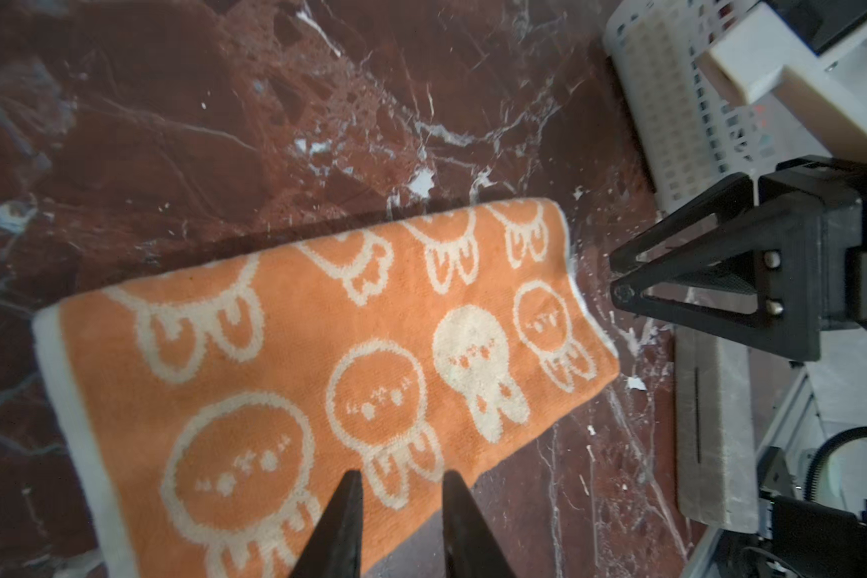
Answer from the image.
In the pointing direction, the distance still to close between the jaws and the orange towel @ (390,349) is 0.072 m.
